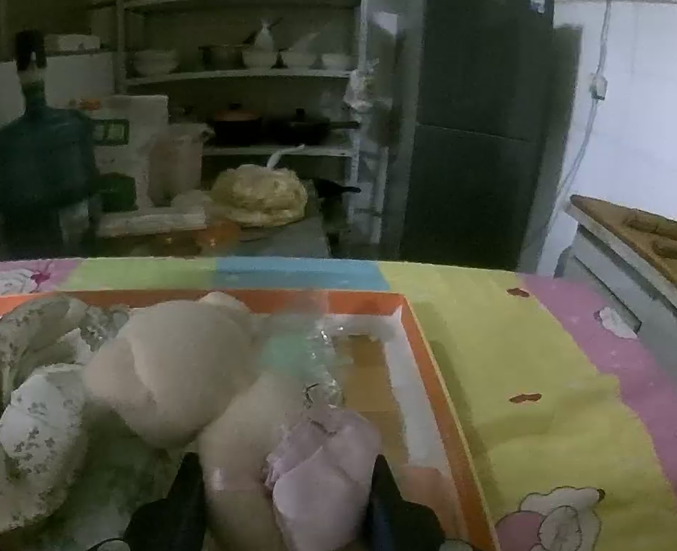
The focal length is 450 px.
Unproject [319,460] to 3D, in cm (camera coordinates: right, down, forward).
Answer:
(-0.4, 4.4, 9.9)

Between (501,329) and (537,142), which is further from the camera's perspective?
(537,142)

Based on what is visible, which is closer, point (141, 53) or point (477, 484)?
point (477, 484)

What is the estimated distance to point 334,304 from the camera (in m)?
0.25

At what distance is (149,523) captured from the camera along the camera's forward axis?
0.07 m

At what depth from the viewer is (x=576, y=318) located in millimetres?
321

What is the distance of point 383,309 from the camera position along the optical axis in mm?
256

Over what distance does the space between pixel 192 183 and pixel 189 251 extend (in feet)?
1.83

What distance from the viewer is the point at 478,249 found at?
1.97 metres

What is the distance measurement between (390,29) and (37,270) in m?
2.02

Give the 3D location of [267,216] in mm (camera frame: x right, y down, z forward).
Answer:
(-182, -156, 1153)

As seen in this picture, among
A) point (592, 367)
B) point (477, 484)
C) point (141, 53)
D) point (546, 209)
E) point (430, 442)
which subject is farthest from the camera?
point (546, 209)

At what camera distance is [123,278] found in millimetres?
323

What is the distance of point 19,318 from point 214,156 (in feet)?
5.90

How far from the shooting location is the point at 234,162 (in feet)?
6.01

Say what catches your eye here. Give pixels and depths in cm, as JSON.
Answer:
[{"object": "tray", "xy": [449, 420], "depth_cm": 17.2}, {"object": "colourful tablecloth", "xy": [586, 406], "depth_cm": 22.4}, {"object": "fridge", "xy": [477, 102], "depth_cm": 163.1}, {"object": "floral cloth", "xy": [37, 442], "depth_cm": 9.0}, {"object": "beige plush toy", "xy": [181, 377], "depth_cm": 9.7}, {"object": "pink dress", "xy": [326, 492], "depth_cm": 9.3}]

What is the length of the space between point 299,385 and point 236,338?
0.84 inches

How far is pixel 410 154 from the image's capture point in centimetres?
172.8
